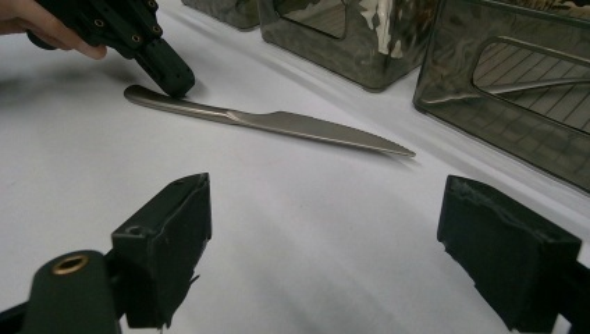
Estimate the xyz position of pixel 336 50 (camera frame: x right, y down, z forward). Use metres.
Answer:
(0.032, -0.090, 0.235)

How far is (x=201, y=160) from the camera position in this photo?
7.66 inches

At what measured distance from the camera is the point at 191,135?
213 mm

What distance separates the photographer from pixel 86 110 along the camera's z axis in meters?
0.245

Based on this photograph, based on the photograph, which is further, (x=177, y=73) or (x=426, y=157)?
(x=177, y=73)

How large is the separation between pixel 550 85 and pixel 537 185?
104 millimetres

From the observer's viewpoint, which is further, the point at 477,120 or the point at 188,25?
the point at 188,25

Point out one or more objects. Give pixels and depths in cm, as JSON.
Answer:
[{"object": "smoky bins", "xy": [501, 105], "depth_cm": 16.4}]

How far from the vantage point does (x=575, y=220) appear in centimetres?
14.8

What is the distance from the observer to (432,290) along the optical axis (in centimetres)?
13.0

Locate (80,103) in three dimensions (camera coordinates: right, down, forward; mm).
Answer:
(-181, -54, 254)

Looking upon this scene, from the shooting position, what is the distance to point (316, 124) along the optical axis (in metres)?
0.208

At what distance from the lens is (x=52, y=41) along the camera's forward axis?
0.771ft

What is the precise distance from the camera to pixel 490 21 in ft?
0.492

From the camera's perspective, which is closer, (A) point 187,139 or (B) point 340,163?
(B) point 340,163

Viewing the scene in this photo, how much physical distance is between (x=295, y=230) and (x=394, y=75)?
148 mm

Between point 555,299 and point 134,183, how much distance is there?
19.8 centimetres

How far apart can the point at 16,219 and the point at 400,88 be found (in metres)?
0.265
